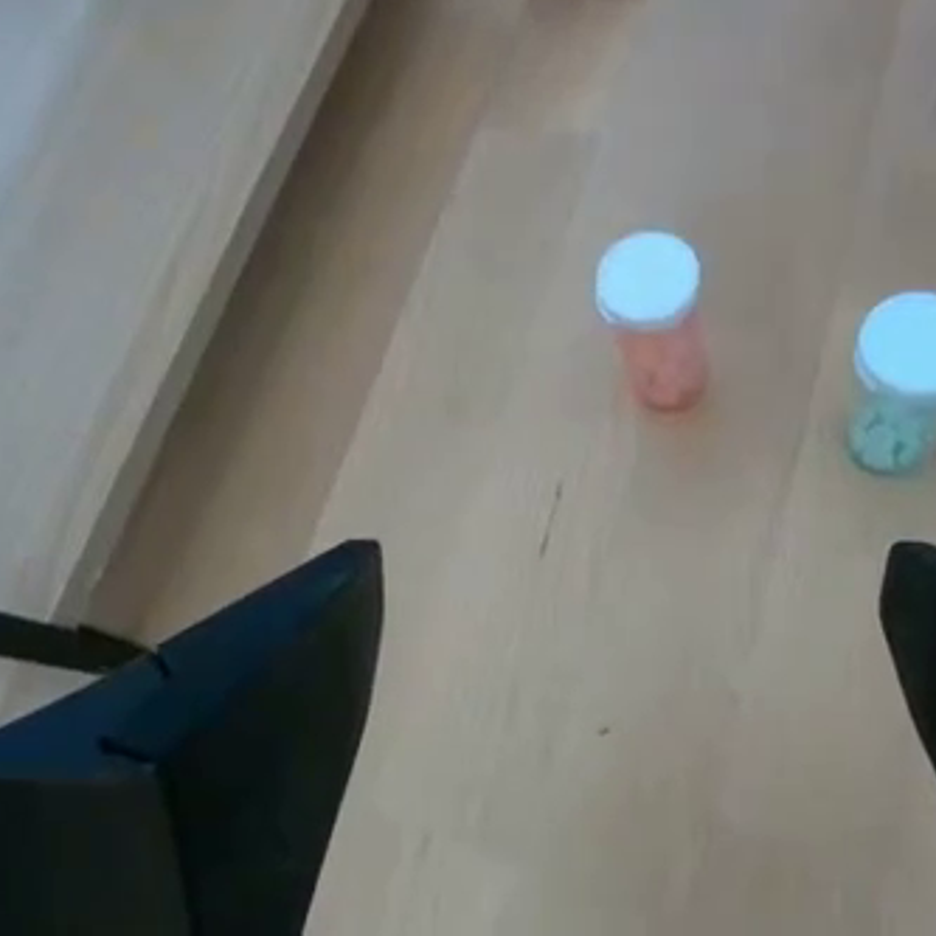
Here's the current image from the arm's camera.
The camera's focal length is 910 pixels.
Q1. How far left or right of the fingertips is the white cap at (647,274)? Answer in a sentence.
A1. The horizontal offset in the image from the tool tip to the white cap at (647,274) is 1.5 cm right.

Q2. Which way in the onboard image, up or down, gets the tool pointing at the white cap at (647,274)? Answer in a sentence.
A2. To aim directly at the white cap at (647,274), the end effector must shift, in its own camera frame, up.

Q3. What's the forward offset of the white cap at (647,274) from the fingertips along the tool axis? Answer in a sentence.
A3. Along where the gripper points, the separation between its tips and the white cap at (647,274) is 13.6 cm.

